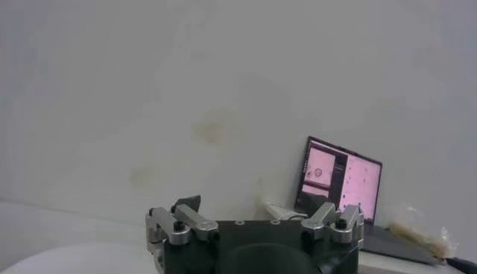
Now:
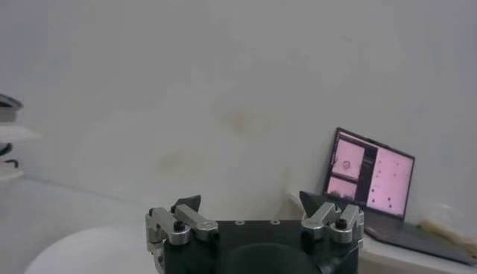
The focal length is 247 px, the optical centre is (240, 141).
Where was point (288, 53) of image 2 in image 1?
[259, 65]
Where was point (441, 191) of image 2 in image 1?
[407, 195]
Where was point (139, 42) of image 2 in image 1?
[107, 52]
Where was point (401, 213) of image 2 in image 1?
[371, 217]
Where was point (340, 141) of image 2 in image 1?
[311, 149]
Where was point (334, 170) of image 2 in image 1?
[306, 178]
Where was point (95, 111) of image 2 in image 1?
[61, 123]
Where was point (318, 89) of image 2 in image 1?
[290, 99]
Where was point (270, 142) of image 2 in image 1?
[243, 152]
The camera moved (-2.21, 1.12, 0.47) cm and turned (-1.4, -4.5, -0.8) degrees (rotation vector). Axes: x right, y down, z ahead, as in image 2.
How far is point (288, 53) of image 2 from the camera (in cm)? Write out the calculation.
In image 1: (259, 65)
Lens distortion: small
Without the rotation = (259, 65) rotated by (1.4, 4.5, 0.8) degrees = (280, 58)
Disparity in x = 280 − 288 = -8 px, too small to triangulate
Depth by eye ≈ 75.7 cm
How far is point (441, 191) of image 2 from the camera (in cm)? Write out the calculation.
In image 1: (407, 195)
Lens distortion: small
Without the rotation = (407, 195) rotated by (1.4, 4.5, 0.8) degrees = (435, 194)
Disparity in x = 435 − 441 = -6 px, too small to triangulate
Depth by eye ≈ 93.2 cm
